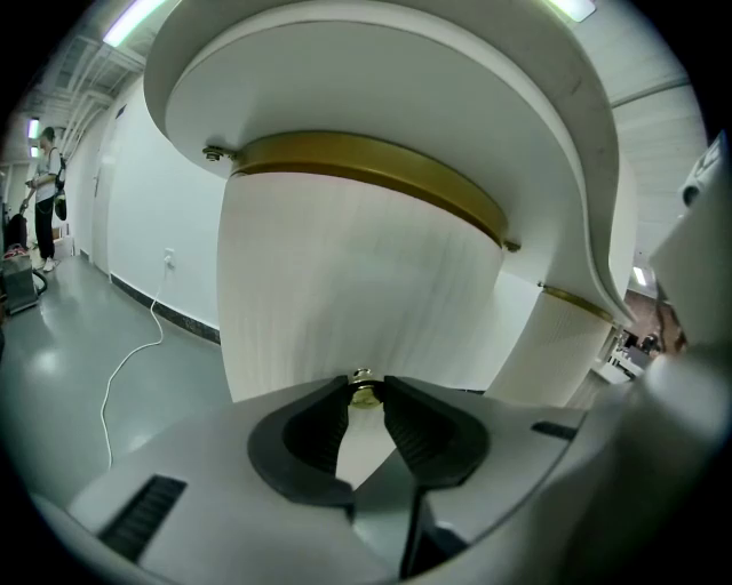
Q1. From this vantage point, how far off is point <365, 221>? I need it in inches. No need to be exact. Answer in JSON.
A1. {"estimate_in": 3}

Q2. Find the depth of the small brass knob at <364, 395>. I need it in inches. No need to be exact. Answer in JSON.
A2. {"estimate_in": 4}

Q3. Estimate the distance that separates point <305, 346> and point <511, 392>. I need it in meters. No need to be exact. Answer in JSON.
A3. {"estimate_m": 0.71}

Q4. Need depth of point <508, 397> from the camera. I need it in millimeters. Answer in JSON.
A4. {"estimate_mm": 443}

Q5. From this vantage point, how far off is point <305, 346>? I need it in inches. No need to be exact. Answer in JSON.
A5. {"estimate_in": 4}

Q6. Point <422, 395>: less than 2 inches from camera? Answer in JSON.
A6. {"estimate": false}

